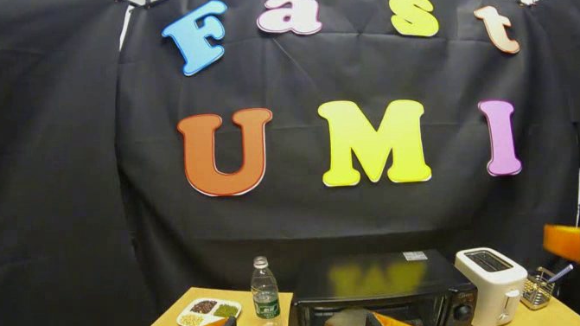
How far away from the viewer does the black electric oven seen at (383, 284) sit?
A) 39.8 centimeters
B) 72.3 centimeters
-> A) 39.8 centimeters
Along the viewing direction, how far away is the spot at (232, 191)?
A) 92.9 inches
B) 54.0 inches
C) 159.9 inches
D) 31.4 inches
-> D) 31.4 inches
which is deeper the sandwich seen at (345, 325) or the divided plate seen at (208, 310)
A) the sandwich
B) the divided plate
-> B) the divided plate
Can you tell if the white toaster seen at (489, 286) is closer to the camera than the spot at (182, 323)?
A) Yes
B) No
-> A) Yes
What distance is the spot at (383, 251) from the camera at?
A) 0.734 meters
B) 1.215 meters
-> A) 0.734 meters
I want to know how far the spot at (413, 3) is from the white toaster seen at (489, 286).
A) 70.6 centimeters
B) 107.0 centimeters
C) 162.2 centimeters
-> B) 107.0 centimeters
